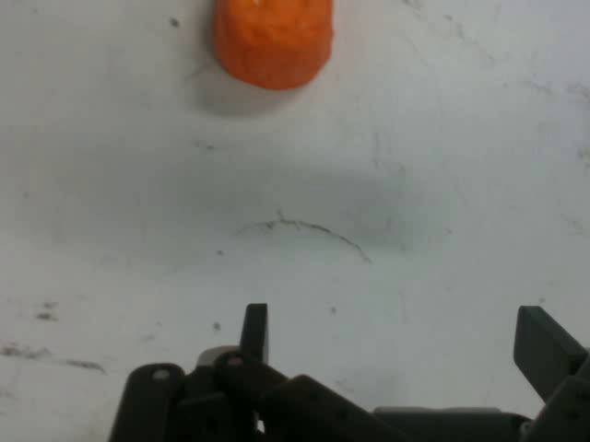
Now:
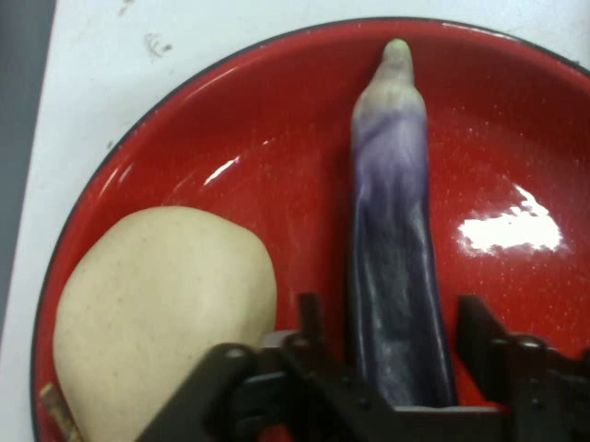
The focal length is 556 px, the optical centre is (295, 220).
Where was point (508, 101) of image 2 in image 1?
out of view
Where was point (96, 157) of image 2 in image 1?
out of view
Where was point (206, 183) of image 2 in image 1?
out of view
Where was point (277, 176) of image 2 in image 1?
out of view
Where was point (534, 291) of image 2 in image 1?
out of view
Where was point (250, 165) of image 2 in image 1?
out of view
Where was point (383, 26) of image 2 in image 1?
out of view
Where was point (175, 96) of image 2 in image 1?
out of view
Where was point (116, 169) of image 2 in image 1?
out of view
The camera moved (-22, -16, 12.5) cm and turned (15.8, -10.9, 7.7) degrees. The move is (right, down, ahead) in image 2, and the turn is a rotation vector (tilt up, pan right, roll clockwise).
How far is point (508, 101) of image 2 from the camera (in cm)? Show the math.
Same point in image 1: out of view, so can't triangulate
Depth by eye: about 23.1 cm
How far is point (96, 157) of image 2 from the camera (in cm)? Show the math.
Same point in image 1: out of view, so can't triangulate
Depth by eye: about 26.2 cm
